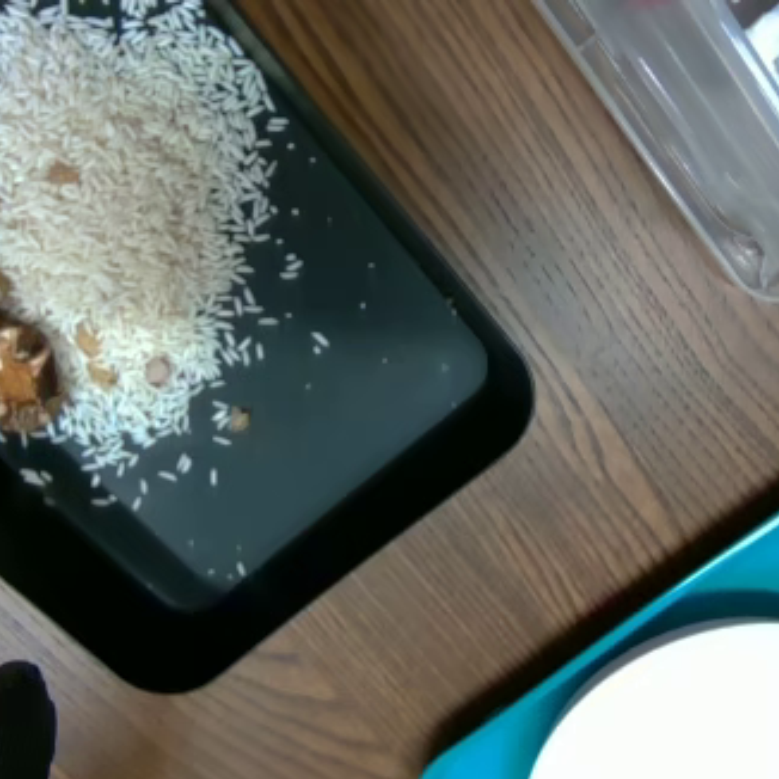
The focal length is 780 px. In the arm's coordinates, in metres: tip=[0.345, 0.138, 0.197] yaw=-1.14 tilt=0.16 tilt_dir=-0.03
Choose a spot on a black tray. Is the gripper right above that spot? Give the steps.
Black tray: pixel (388, 416)
Spot straight below the gripper: (386, 355)
Gap right in the image ≈ 0.001 m
Gap up in the image ≈ -0.025 m
Image right, in the arm's axes = (cos(yaw), sin(yaw)) = (cos(-1.14), sin(-1.14)) = (0.418, -0.909)
Image up, in the arm's axes = (-sin(yaw), cos(yaw)) = (0.909, 0.418)
Move = gap right × image right + gap up × image up = 0.001 × (0.418, -0.909) + (-0.025) × (0.909, 0.418) = (-0.022, -0.011) m
Goal = tip + move = (0.345, 0.138) + (-0.022, -0.011) = (0.323, 0.127) m
Distance to move = √((-0.022)² + (-0.011)²) = 0.025 m
Lined up (within 0.02 m)? 0.025 ≥ 0.02, so no
